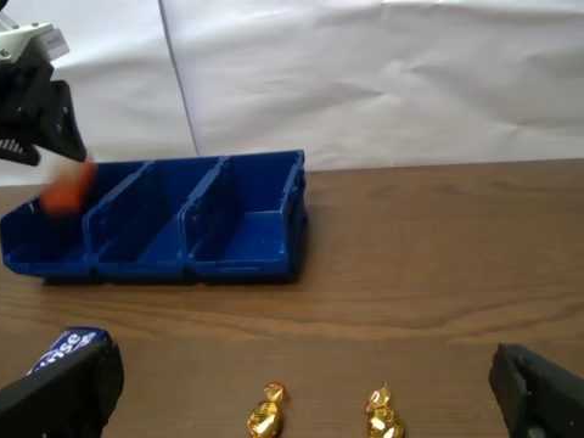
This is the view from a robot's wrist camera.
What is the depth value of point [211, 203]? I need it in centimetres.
Close to 42.0 centimetres.
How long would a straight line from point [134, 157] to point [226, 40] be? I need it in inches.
I get 9.6 inches.
